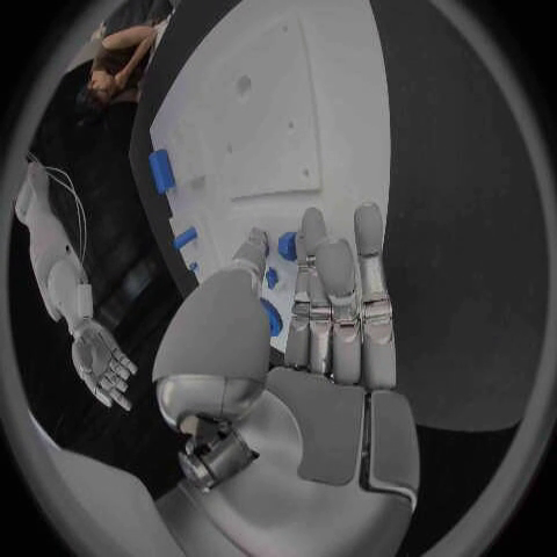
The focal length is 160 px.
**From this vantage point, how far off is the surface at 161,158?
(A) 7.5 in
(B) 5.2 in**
A

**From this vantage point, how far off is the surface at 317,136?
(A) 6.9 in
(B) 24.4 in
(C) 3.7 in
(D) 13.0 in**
C

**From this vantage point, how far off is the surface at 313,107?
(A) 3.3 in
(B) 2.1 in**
A

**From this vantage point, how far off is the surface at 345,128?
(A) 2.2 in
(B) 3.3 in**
B

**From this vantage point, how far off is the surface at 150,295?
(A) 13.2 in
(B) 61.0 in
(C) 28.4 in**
C

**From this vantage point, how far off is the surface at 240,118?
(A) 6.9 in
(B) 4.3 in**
B

